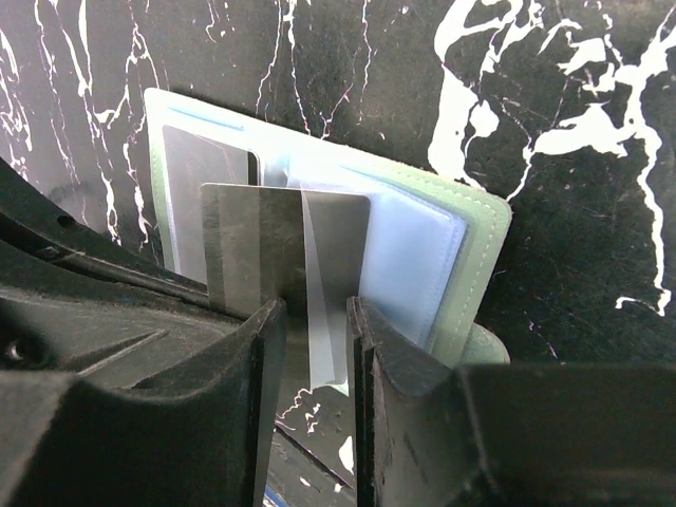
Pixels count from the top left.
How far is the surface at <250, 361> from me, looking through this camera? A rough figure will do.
Roughly 91 mm.
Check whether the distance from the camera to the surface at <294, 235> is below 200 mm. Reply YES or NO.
YES.
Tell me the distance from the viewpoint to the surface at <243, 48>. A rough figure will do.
Roughly 146 mm.
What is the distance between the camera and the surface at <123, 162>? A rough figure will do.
Roughly 225 mm.
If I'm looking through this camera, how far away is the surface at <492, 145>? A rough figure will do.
Roughly 108 mm.
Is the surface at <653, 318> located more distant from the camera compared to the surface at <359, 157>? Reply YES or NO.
NO.
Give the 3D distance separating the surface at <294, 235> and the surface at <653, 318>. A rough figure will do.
Roughly 102 mm.
